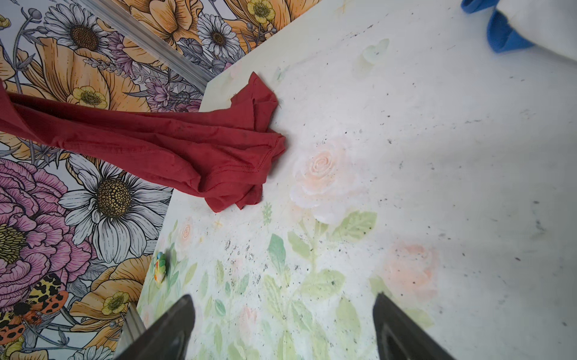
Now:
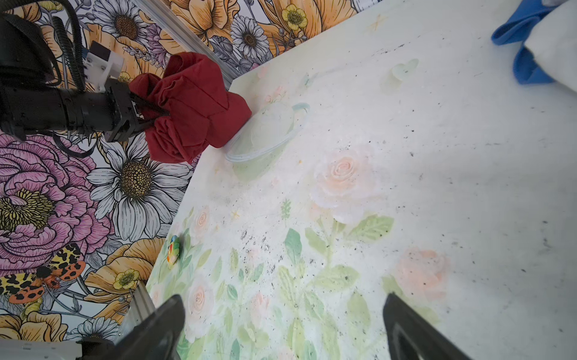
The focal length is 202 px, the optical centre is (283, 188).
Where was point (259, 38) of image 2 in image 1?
[228, 35]
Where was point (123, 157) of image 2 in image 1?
[97, 175]
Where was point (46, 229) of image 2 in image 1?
[19, 262]
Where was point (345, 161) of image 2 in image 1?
[323, 156]
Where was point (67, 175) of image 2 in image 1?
[36, 203]
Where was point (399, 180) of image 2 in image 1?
[379, 171]
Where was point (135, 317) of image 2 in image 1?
[128, 341]
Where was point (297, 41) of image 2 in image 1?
[268, 35]
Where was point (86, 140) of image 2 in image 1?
[53, 163]
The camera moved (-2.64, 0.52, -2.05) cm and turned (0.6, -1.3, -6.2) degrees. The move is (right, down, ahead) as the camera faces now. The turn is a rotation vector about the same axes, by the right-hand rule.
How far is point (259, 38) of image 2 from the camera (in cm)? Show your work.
Match in image 1: (228, 35)
Lens distortion: small, but non-square pixels can throw off triangulation
Depth by eye ≈ 58.3 cm
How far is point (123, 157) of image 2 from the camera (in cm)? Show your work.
Match in image 1: (97, 175)
Lens distortion: small
Without the rotation = (97, 175) rotated by (-0.6, 1.3, 6.2) degrees = (108, 158)
Disparity in x = 108 − 123 = -15 px
Pixels from centre = 108 − 283 = -175 px
Depth = (focal length × move right − pixels from centre × move ahead) ÷ disparity = (202 × (-2.64) − (-175) × (-2.05)) ÷ (-15) = (-533.28 − 358.75) ÷ (-15) = -892.03 ÷ (-15) = 59.5 cm
